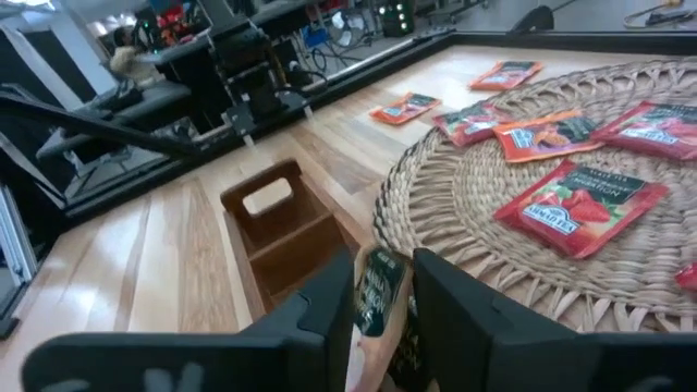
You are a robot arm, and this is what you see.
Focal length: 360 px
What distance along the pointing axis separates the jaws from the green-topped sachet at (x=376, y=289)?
0.8 inches
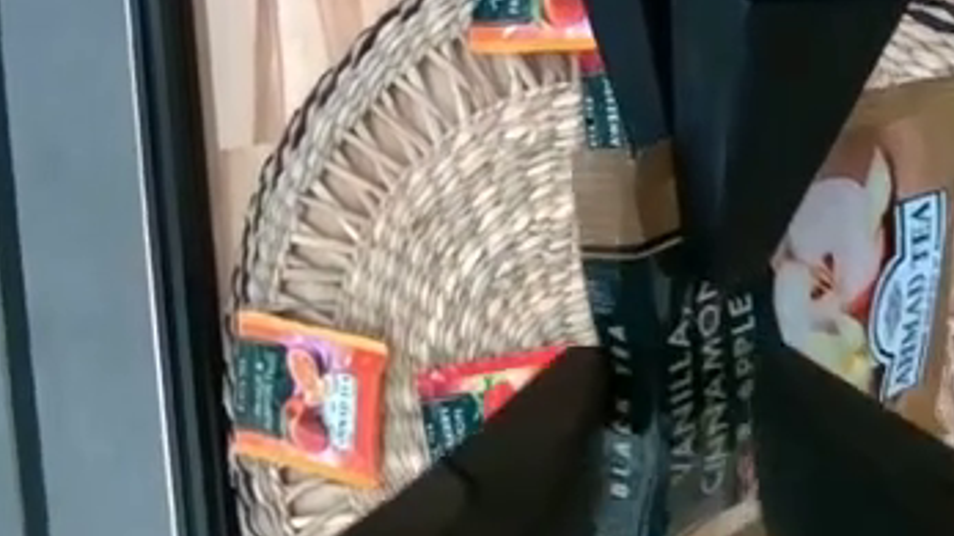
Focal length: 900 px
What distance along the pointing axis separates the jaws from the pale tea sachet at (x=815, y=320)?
0.5 inches
